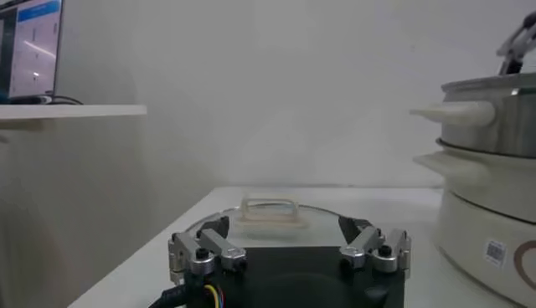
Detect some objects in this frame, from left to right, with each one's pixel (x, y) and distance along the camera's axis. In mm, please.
white wall shelf: [7, 113], 318 mm
computer monitor: [30, 29], 623 mm
glass pot lid: [257, 223], 409 mm

